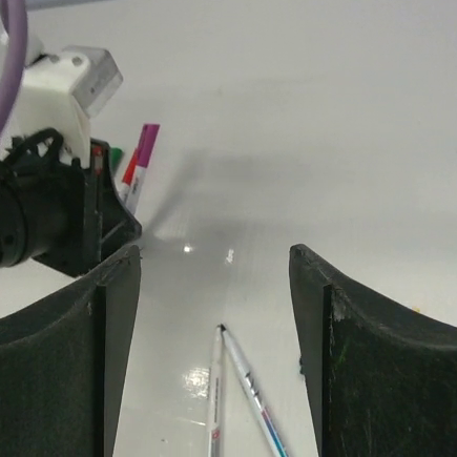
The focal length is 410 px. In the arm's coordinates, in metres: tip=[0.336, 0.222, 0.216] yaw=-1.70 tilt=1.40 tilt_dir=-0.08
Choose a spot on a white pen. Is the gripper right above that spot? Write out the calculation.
White pen: at (253, 394)
Going straight down, the gripper lands at: (290, 349)
Gap right in the picture ≈ -0.029 m
Gap up in the picture ≈ -0.031 m
Picture right, in the arm's axes = (cos(yaw), sin(yaw)) = (cos(-1.70), sin(-1.70)) = (-0.129, -0.992)
Picture up, in the arm's axes = (-sin(yaw), cos(yaw)) = (0.992, -0.129)
Move = gap right · picture right + gap up · picture up = -0.029 · (-0.129, -0.992) + (-0.031) · (0.992, -0.129) = (-0.027, 0.033) m
New position = tip + move = (0.336, 0.222) + (-0.027, 0.033) = (0.309, 0.255) m
Length of the move = √((-0.027)² + 0.033²) = 0.043 m
Lined up (within 0.02 m)? 0.043 ≥ 0.02, so no
